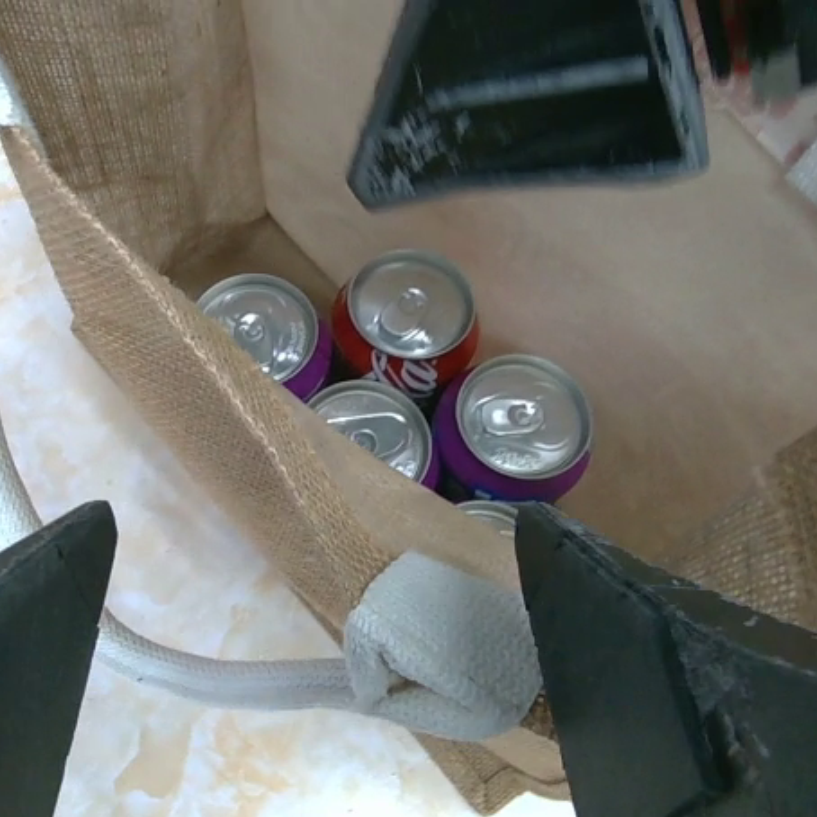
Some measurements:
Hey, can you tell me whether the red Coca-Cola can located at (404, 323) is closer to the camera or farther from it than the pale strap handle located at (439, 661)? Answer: farther
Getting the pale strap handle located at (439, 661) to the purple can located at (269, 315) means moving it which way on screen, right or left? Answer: left
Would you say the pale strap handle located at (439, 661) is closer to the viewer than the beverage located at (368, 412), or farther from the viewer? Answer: closer
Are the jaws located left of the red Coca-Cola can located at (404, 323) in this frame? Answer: yes
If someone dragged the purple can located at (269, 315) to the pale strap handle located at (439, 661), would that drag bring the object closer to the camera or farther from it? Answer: closer
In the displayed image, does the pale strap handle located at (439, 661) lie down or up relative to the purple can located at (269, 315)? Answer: down
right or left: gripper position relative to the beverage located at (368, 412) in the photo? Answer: left
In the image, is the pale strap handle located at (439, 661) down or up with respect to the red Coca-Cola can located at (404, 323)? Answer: down
